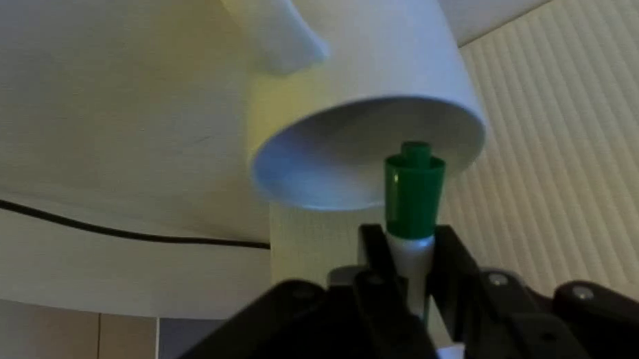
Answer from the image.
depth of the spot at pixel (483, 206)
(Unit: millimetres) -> In this image, the depth of the spot at pixel (483, 206) is roughly 236mm.
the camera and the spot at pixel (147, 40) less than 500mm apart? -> yes
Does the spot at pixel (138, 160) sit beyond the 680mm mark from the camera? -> no
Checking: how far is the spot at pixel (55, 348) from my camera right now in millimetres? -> From where the picture was taken, the spot at pixel (55, 348) is about 1528mm away.
